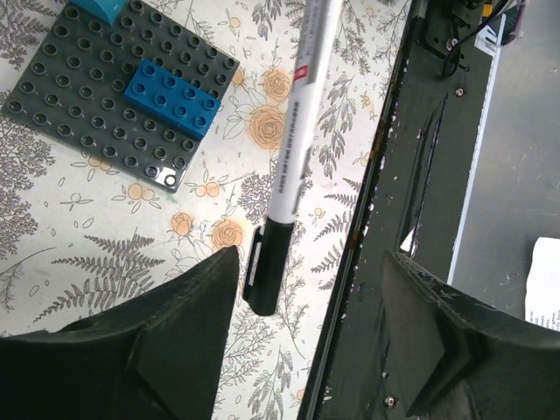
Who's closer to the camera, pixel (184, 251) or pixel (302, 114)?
pixel (302, 114)
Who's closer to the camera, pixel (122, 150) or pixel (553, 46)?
pixel (122, 150)
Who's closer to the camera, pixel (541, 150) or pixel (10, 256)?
pixel (10, 256)
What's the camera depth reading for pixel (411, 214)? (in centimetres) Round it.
about 40 centimetres
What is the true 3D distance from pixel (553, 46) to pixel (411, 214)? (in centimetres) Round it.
about 34 centimetres
